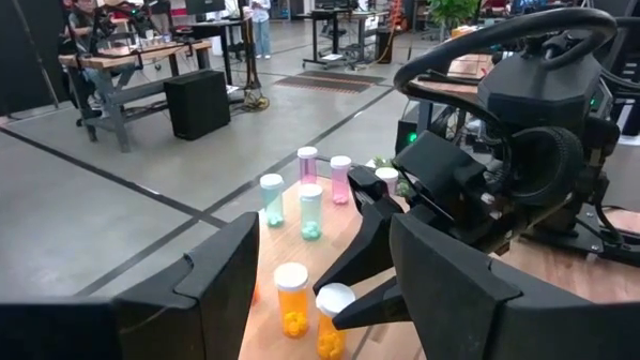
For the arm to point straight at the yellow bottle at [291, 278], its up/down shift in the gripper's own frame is 115 millimetres down.
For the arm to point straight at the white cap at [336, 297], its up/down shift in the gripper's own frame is 118 millimetres down.
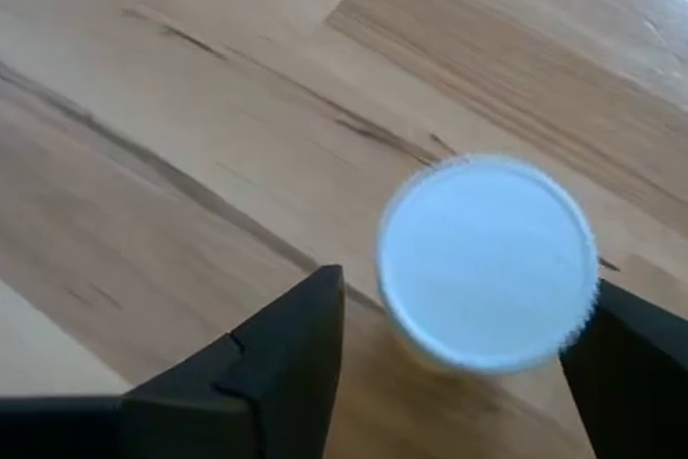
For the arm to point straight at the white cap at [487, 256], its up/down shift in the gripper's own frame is 26 millimetres up.
